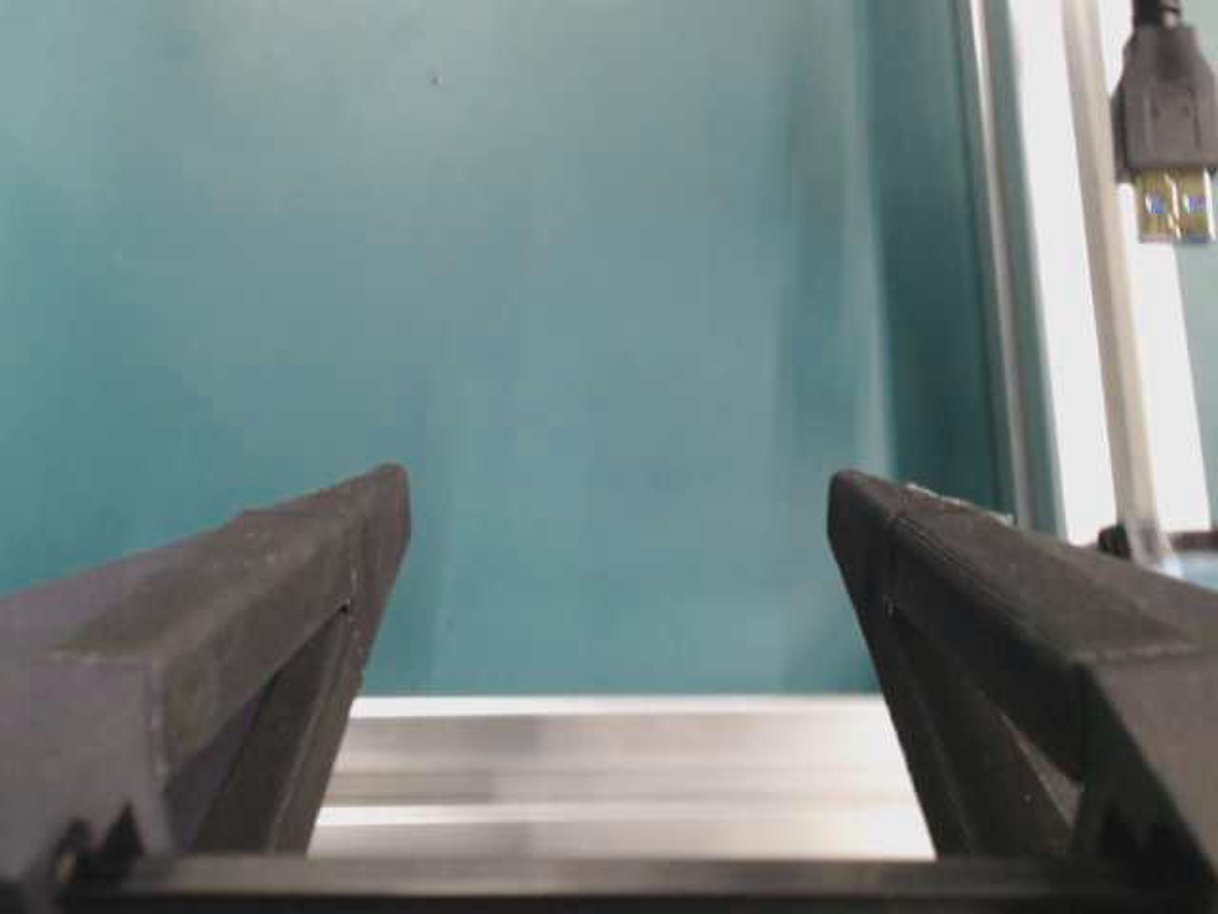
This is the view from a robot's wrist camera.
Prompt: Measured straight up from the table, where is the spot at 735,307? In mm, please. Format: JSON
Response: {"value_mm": 0}

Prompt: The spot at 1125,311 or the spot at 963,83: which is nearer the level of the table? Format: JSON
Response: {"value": "spot at 963,83"}

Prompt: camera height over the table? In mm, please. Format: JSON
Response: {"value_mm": 242}

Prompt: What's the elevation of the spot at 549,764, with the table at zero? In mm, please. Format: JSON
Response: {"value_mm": 25}

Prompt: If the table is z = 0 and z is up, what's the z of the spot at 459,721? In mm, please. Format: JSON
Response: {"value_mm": 27}

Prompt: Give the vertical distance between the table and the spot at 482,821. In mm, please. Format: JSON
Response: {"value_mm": 25}

